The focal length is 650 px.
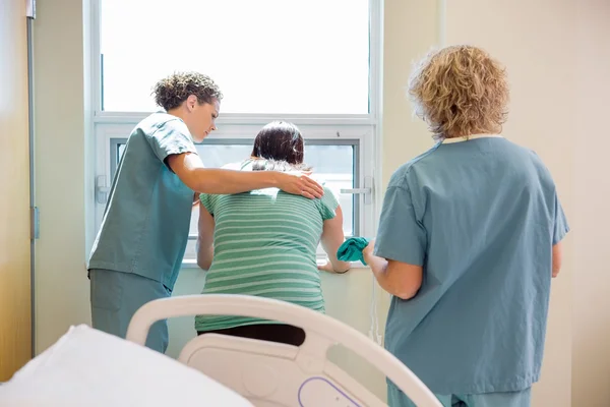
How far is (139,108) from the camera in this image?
7.57 ft

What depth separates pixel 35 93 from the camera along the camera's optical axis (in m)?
2.10

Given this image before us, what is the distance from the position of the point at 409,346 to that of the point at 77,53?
1.46 meters

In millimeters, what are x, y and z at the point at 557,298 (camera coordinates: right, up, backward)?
(822, -309, -2109)

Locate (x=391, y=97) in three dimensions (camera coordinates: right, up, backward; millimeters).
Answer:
(291, 355, -2166)

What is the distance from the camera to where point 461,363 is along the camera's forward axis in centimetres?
128

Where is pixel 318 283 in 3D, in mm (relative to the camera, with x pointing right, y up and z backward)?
(35, -203, -1645)

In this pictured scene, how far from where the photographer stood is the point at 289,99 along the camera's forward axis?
7.72ft

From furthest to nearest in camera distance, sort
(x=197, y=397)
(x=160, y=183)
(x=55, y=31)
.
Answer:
1. (x=55, y=31)
2. (x=160, y=183)
3. (x=197, y=397)

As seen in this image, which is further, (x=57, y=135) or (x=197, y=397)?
(x=57, y=135)

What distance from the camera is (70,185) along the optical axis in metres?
2.10

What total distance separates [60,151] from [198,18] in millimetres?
674

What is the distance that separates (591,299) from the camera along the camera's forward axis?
237 cm

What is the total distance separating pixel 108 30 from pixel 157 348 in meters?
1.18

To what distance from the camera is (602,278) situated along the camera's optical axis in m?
2.38

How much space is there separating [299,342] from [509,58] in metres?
1.18

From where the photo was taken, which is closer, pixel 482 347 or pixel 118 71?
pixel 482 347

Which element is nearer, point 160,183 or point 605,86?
point 160,183

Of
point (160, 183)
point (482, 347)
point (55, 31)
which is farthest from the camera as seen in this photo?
point (55, 31)

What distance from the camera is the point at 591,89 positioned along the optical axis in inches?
93.4

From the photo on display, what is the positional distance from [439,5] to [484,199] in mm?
1107

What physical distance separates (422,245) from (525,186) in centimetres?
23

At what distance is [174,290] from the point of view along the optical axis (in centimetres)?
214
